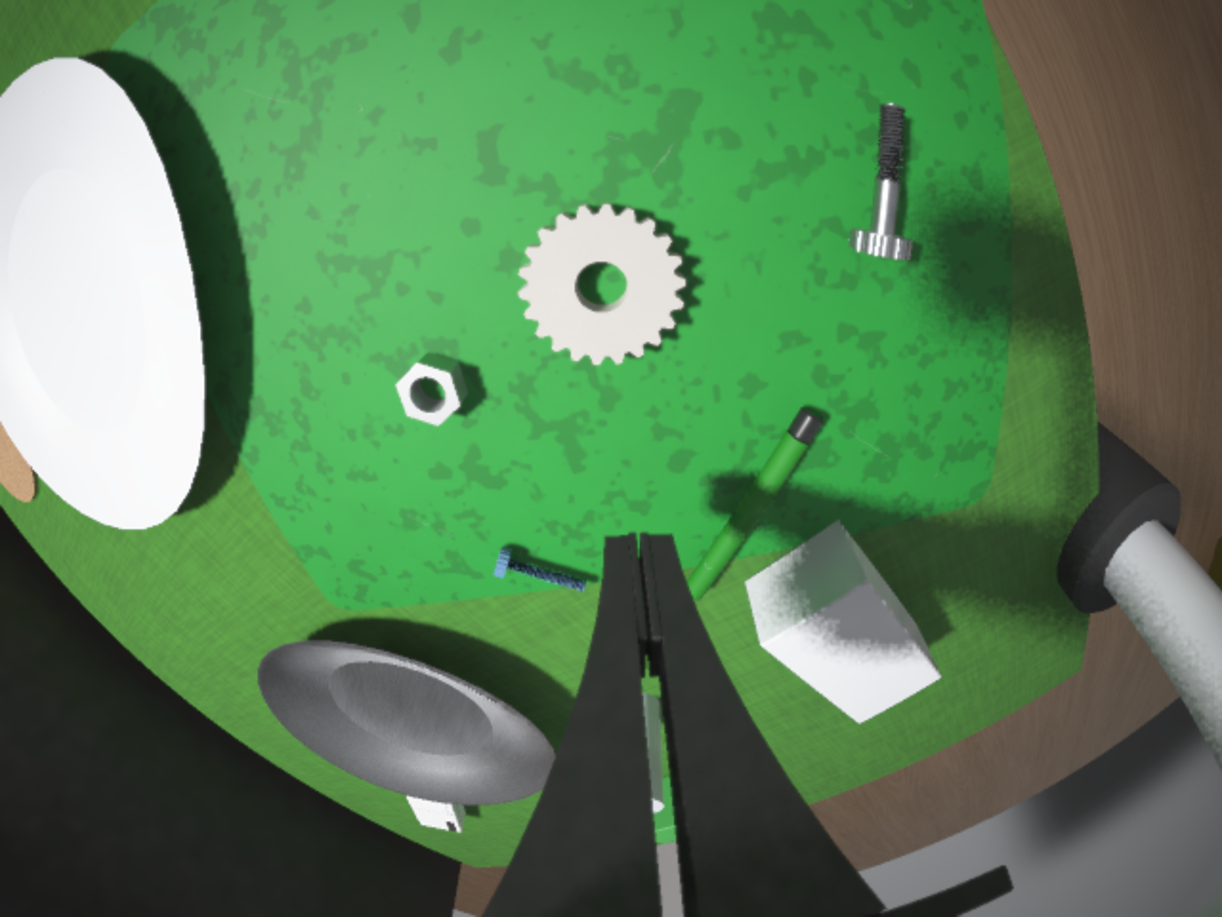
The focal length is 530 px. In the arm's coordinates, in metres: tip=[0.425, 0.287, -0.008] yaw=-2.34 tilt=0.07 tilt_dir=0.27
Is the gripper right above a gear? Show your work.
Gear: pixel (590, 318)
Where the gripper would land: (634, 465)
Gap right in the image ≈ -0.013 m
Gap up in the image ≈ 0.055 m
Image right, in the arm's axes = (cos(yaw), sin(yaw)) = (cos(-2.34), sin(-2.34)) = (-0.696, -0.718)
Image up, in the arm's axes = (-sin(yaw), cos(yaw)) = (0.718, -0.696)
Move = gap right × image right + gap up × image up = -0.013 × (-0.696, -0.718) + 0.055 × (0.718, -0.696) = (0.049, -0.029) m
Goal = tip + move = (0.425, 0.287) + (0.049, -0.029) = (0.474, 0.258) m
Length of the move = √(0.049² + (-0.029)²) = 0.057 m
Lined up (within 0.02 m)? 0.057 ≥ 0.02, so no
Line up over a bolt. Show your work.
Bolt: pixel (535, 572)
Where the gripper would land: (634, 465)
Gap right in the image ≈ -0.037 m
Gap up in the image ≈ -0.043 m
Image right, in the arm's axes = (cos(yaw), sin(yaw)) = (cos(-2.34), sin(-2.34)) = (-0.696, -0.718)
Image up, in the arm's axes = (-sin(yaw), cos(yaw)) = (0.718, -0.696)
Move = gap right × image right + gap up × image up = -0.037 × (-0.696, -0.718) + (-0.043) × (0.718, -0.696) = (-0.005, 0.056) m
Goal = tip + move = (0.425, 0.287) + (-0.005, 0.056) = (0.420, 0.343) m
Length of the move = √((-0.005)² + 0.056²) = 0.056 m
Lined up before the move (within 0.02 m)? 0.056 ≥ 0.02, so no
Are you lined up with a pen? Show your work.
Pen: pixel (757, 499)
Where the gripper would land: (634, 465)
Gap right in the image ≈ 0.043 m
Gap up in the image ≈ -0.008 m
Image right, in the arm's axes = (cos(yaw), sin(yaw)) = (cos(-2.34), sin(-2.34)) = (-0.696, -0.718)
Image up, in the arm's axes = (-sin(yaw), cos(yaw)) = (0.718, -0.696)
Move = gap right × image right + gap up × image up = 0.043 × (-0.696, -0.718) + (-0.008) × (0.718, -0.696) = (-0.036, -0.025) m
Goal = tip + move = (0.425, 0.287) + (-0.036, -0.025) = (0.389, 0.262) m
Length of the move = √((-0.036)² + (-0.025)²) = 0.044 m
Lined up (within 0.02 m)? 0.044 ≥ 0.02, so no
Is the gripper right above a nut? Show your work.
Nut: pixel (424, 402)
Where the gripper would land: (634, 465)
Gap right in the image ≈ -0.070 m
Gap up in the image ≈ 0.027 m
Image right, in the arm's axes = (cos(yaw), sin(yaw)) = (cos(-2.34), sin(-2.34)) = (-0.696, -0.718)
Image up, in the arm's axes = (-sin(yaw), cos(yaw)) = (0.718, -0.696)
Move = gap right × image right + gap up × image up = -0.070 × (-0.696, -0.718) + 0.027 × (0.718, -0.696) = (0.068, 0.031) m
Goal = tip + move = (0.425, 0.287) + (0.068, 0.031) = (0.493, 0.318) m
Length of the move = √(0.068² + 0.031²) = 0.075 m
Lined up (within 0.02 m)? 0.075 ≥ 0.02, so no
